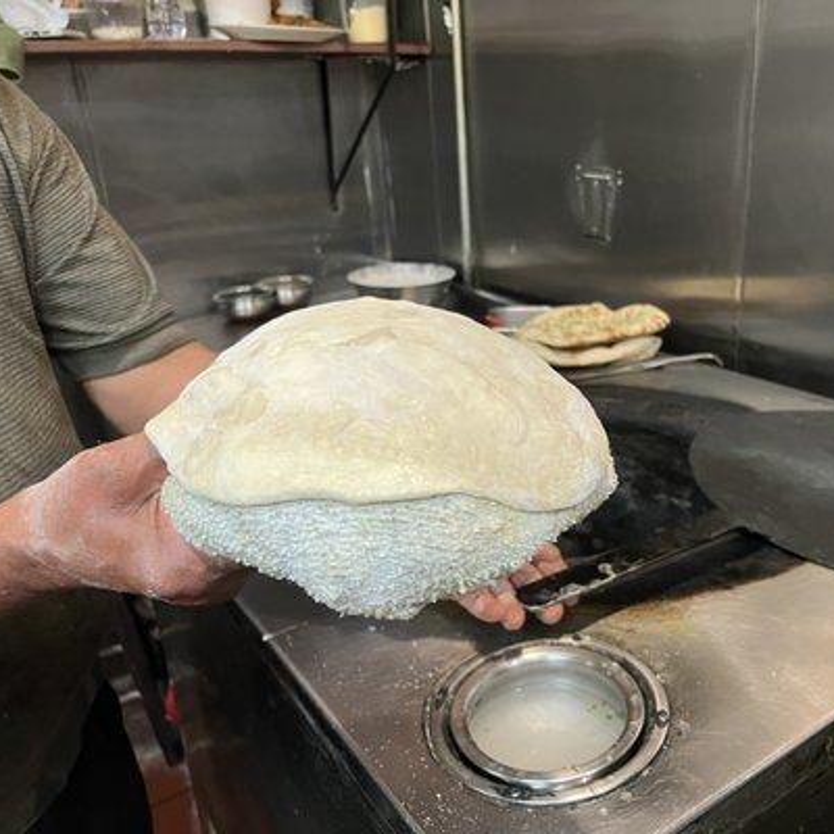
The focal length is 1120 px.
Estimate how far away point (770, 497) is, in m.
0.892
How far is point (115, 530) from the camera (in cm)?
64.9
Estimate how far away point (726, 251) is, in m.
1.306
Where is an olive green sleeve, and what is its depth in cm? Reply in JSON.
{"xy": [86, 267], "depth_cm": 89.9}
